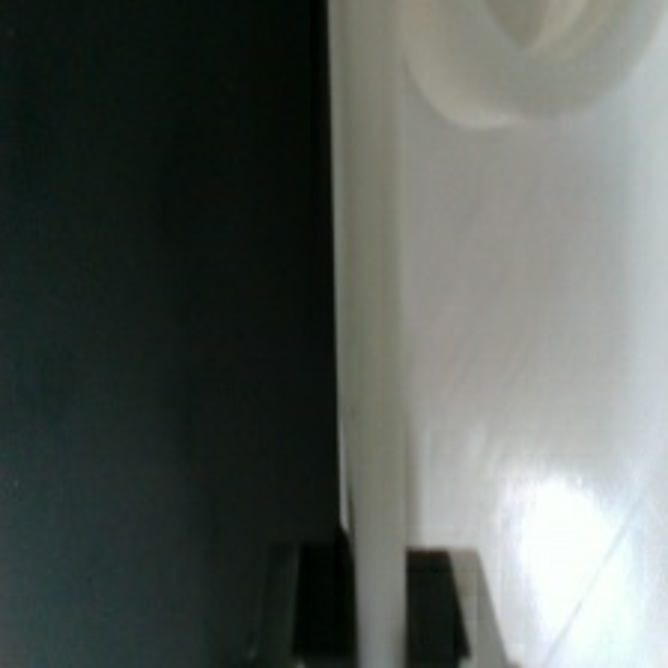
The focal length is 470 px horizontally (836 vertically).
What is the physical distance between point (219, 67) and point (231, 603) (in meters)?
0.068

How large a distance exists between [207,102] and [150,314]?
0.093 feet

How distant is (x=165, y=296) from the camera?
0.101m

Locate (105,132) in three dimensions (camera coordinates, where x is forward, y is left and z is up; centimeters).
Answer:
(9.7, 4.8, 2.3)

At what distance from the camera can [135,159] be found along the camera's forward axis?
9.7cm

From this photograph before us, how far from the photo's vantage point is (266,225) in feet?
0.328

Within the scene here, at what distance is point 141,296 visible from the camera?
0.101 m

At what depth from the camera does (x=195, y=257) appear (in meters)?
0.100

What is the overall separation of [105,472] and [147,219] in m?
0.034

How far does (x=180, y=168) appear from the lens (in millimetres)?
98

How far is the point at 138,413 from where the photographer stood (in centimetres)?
10.4

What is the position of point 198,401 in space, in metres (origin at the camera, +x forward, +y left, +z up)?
(0.104, 0.031, -0.009)

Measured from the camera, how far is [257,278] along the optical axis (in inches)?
3.99

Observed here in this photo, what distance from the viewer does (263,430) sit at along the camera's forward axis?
10.5 centimetres

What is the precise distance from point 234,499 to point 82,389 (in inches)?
1.39

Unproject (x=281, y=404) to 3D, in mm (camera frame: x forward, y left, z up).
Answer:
(104, 13, -9)

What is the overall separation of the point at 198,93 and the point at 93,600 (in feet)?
0.227
